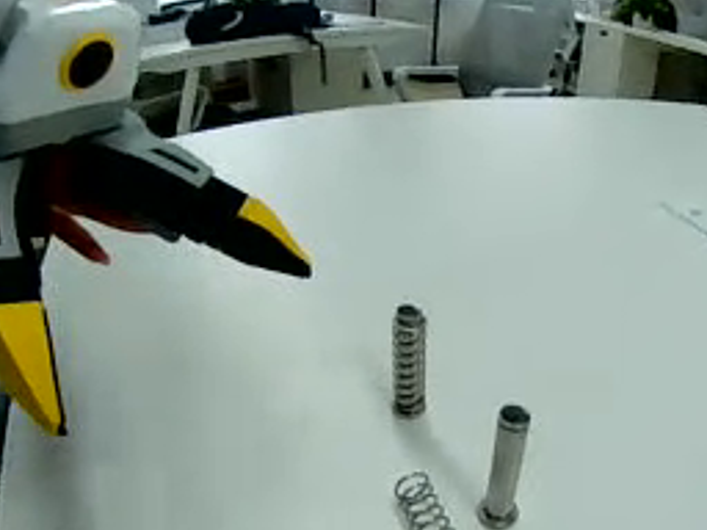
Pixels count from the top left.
**Question:** I'd like the distance from the camera to the spot at (642, 59).
**Answer:** 3413 mm

**Question:** Relative to the spot at (56, 302), how far back does the spot at (343, 4) sit?
**Answer:** 4040 mm

**Question:** What's the camera depth reading for the spot at (258, 528)?
**Answer:** 228 mm

**Question:** If you stretched a string from the spot at (509, 6) straight to the spot at (539, 307), how long would it be?
**Answer:** 2772 mm

**Question:** Compare the depth of the spot at (415, 260) and the spot at (539, 307); which is closer to the camera?
**Answer:** the spot at (539, 307)

